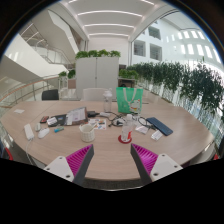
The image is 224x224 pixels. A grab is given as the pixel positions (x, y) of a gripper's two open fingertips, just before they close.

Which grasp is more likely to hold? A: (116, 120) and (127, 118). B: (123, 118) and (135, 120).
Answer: B

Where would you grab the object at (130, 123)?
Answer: [[123, 118], [134, 120]]

